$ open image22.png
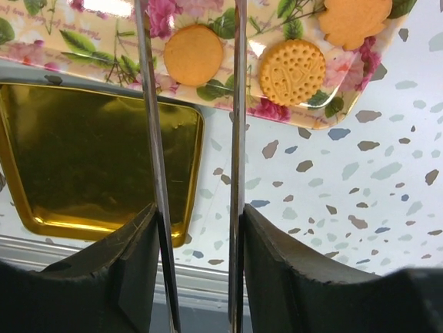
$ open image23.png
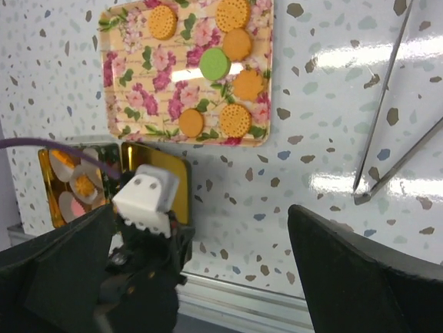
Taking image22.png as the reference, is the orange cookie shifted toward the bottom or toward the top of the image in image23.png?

toward the bottom

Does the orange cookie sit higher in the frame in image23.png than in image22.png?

no

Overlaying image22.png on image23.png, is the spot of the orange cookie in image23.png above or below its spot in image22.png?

below

